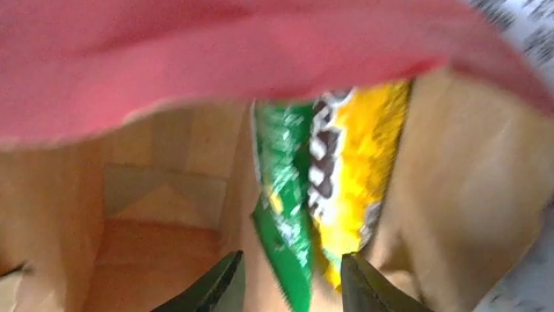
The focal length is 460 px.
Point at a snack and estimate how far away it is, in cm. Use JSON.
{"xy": [356, 127], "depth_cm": 15.4}
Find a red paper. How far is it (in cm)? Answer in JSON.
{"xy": [86, 24], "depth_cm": 9.4}
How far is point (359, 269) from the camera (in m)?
0.12
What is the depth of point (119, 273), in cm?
32.8
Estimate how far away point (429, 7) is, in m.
0.12
